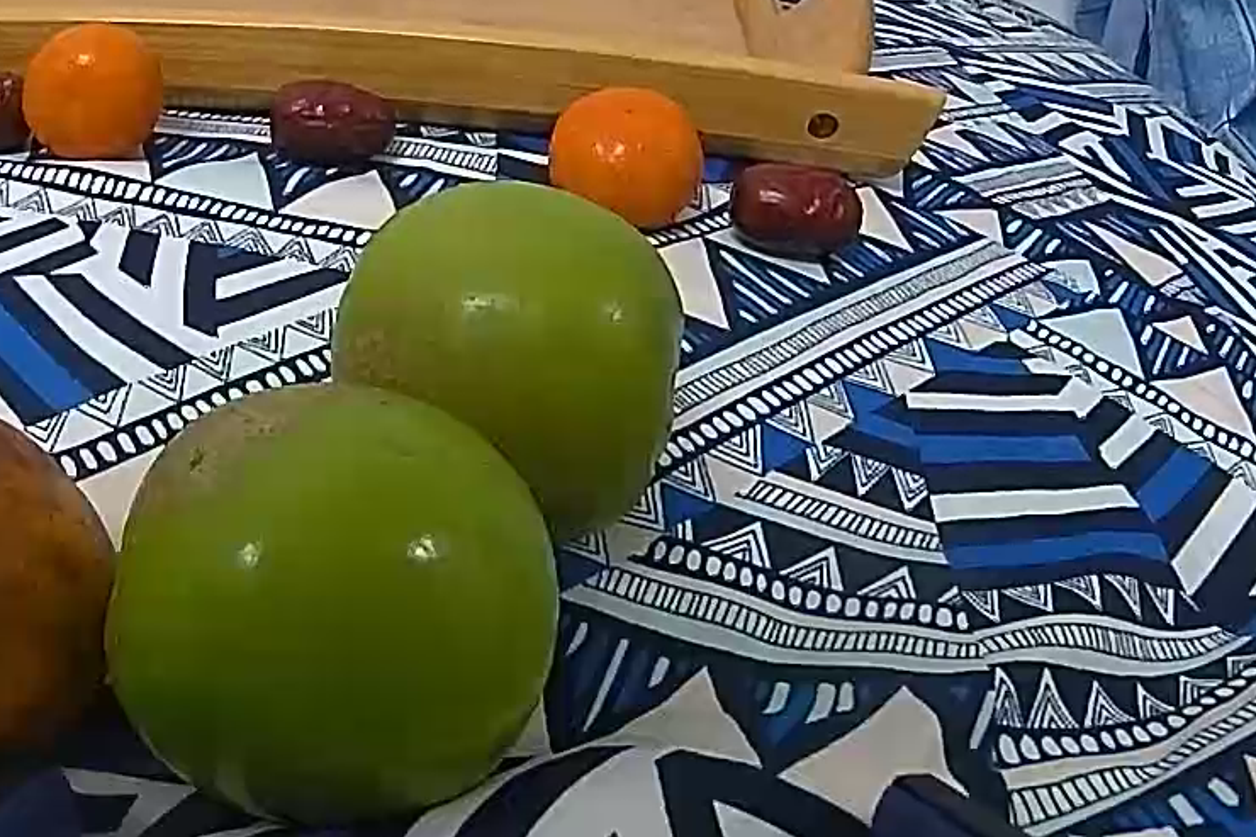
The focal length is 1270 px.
> How much jaw opening does the green fruit at [333, 600] require?
Roughly 52 millimetres.
> Straight-line distance, the green fruit at [333, 600] to the patterned cloth at [1087, 499]?
About 162 millimetres apart.
> Work out how far the patterned cloth at [1087, 499] is from the camera's viewpoint.
Close to 228 millimetres.
